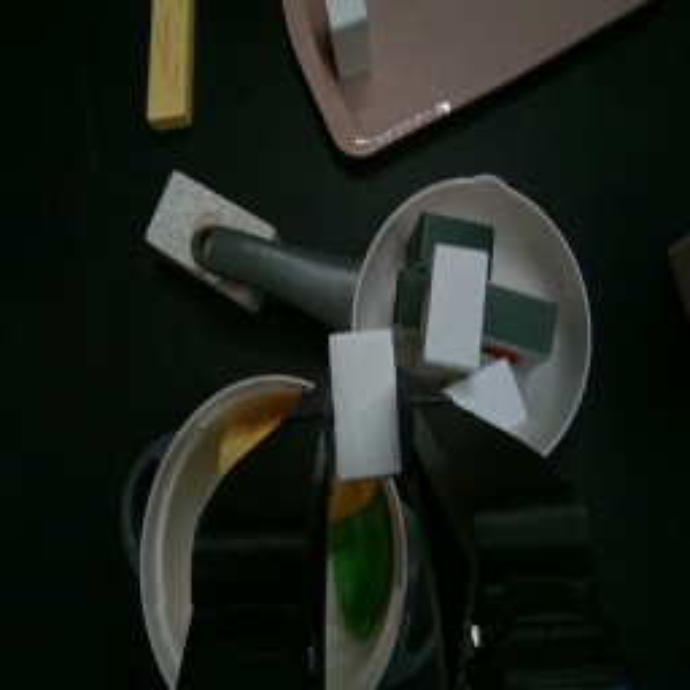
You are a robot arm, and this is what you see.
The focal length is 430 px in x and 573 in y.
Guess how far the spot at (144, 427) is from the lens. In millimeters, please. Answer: 333
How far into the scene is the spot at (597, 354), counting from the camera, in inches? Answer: 11.9
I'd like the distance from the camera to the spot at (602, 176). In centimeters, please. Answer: 32.0
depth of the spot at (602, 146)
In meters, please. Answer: 0.324
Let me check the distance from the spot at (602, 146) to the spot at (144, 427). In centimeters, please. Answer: 39.4
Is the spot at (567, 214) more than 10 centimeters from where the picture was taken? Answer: yes
